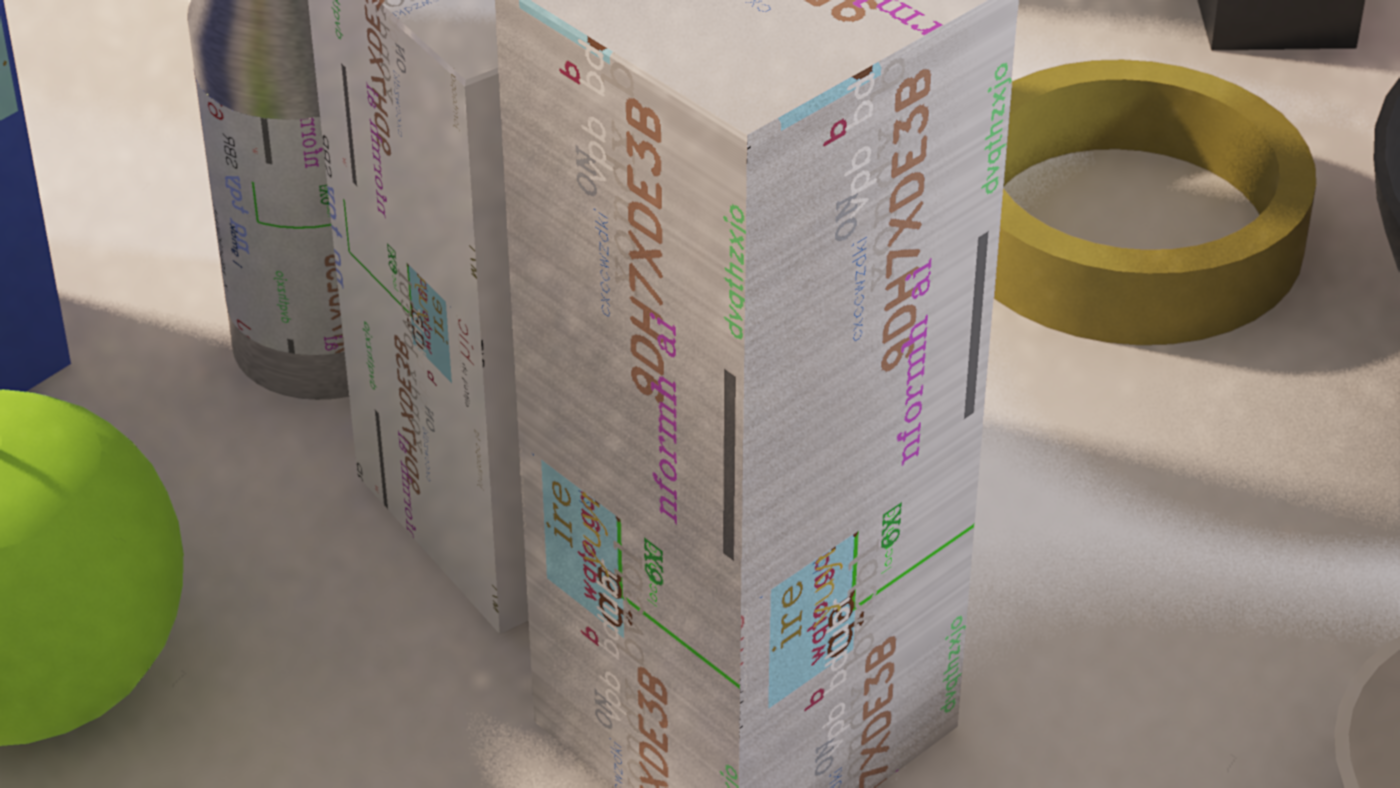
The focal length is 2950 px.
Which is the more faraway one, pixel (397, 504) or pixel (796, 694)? Pixel (397, 504).
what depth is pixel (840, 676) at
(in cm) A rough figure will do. Around 61 cm.
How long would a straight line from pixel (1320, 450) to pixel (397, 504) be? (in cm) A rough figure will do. Around 23 cm.
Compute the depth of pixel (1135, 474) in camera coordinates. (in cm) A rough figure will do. Around 73 cm.
